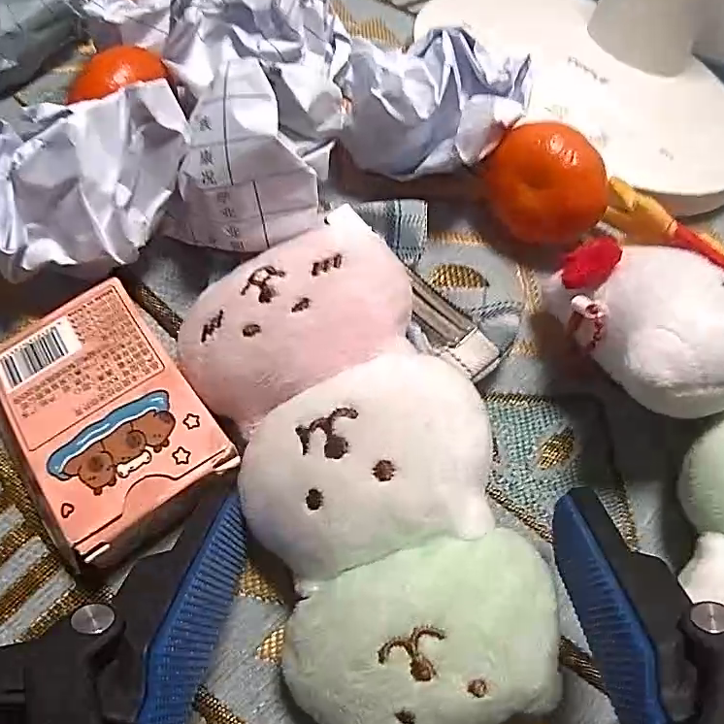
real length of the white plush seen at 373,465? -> About 0.050 metres.
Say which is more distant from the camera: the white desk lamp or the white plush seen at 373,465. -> It would be the white desk lamp.
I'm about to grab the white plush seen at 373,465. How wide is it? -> 0.035 metres wide.
